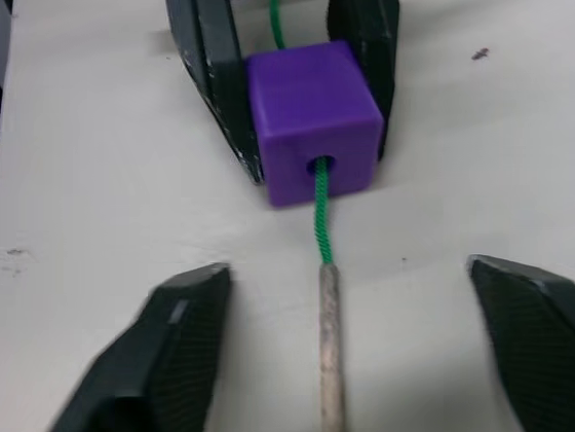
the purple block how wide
0.029 m.
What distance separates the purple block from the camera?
0.096 m.
